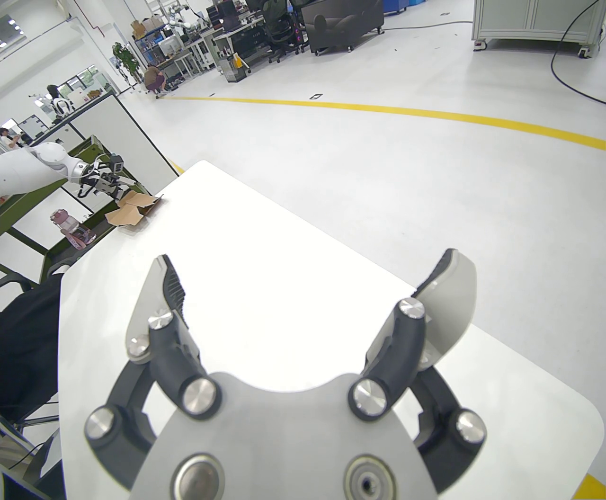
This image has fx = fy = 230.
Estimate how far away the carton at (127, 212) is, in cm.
68.5
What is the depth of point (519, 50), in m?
1.76
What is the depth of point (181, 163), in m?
2.30
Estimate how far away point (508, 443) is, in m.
0.18
